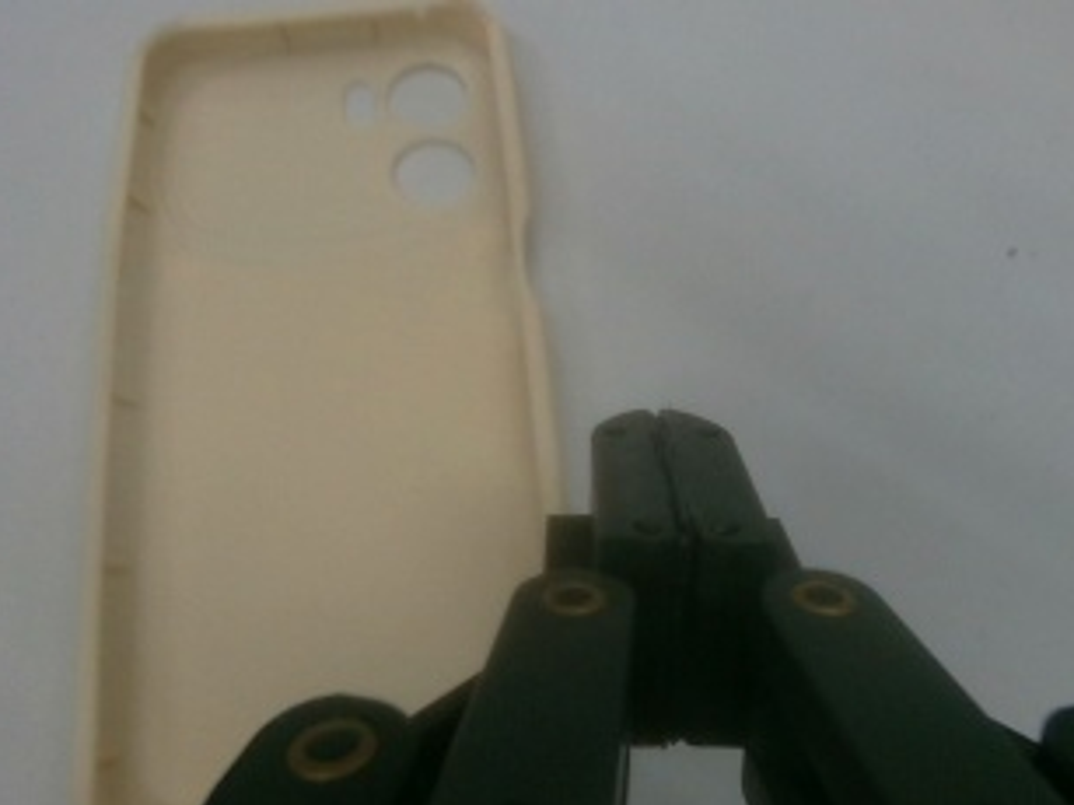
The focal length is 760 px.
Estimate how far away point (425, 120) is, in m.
0.17
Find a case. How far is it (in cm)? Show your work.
Location: (330, 481)
Edge pixels: (108, 412), (552, 434)
Size in pixels = √((552 - 108)² + (434 - 412)²) = 445 px
Actual size ≈ 8.6 cm
Distance = focal length × actual size / size in pixels = 760 × 8.6 / 445 = 14.7 cm
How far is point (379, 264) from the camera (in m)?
0.15
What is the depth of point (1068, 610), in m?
0.13
